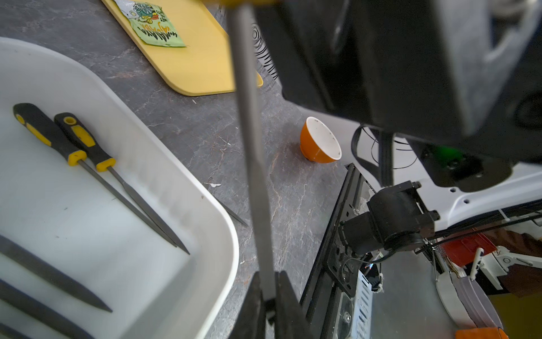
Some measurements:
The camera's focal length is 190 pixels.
**Question:** Given 530 millimetres, is the point at [47, 32] nearer the camera than that?
**Answer:** yes

**Question:** Does the gap between the lens and the point at [314, 127] exceed 200 millimetres?
**Answer:** yes

**Question:** camera to the point at [132, 94] longer than camera to the point at [184, 300]?
**Answer:** yes

**Question:** Between the point at [320, 168] and the point at [311, 212], what's closest to the camera?
**Answer:** The point at [311, 212] is closer to the camera.

**Question:** The point at [81, 214] is how far from the camera?
**Answer:** 163 millimetres from the camera.

